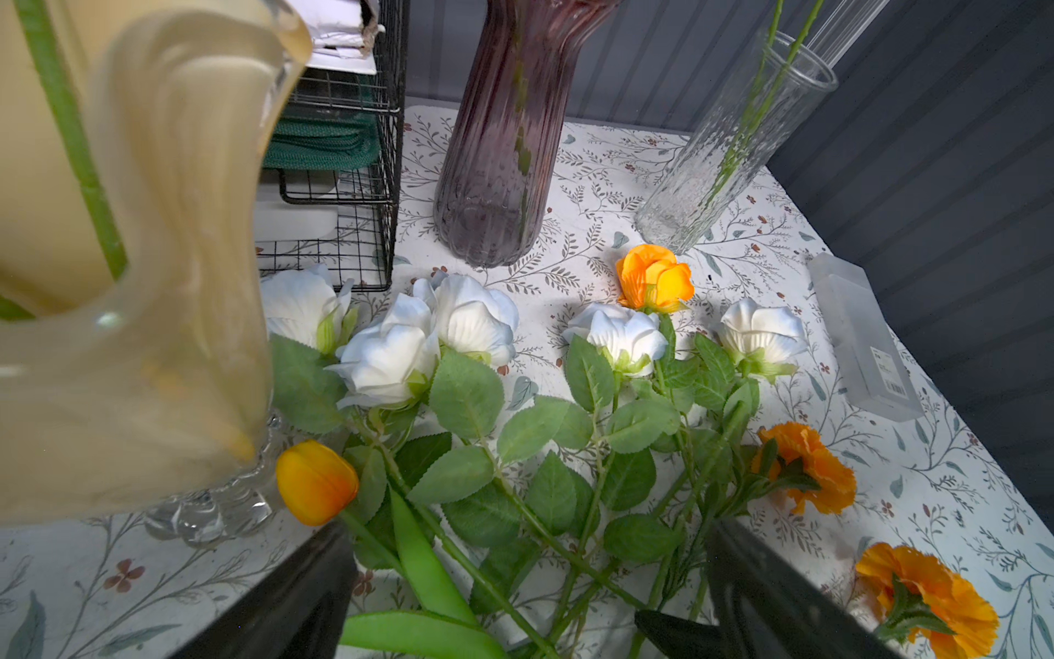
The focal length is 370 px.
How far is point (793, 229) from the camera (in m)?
0.569
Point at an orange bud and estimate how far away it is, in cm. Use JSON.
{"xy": [316, 474], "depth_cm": 20.0}
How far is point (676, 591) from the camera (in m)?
0.257
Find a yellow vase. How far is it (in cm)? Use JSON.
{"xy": [166, 92], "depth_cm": 5.7}
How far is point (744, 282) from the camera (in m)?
0.465
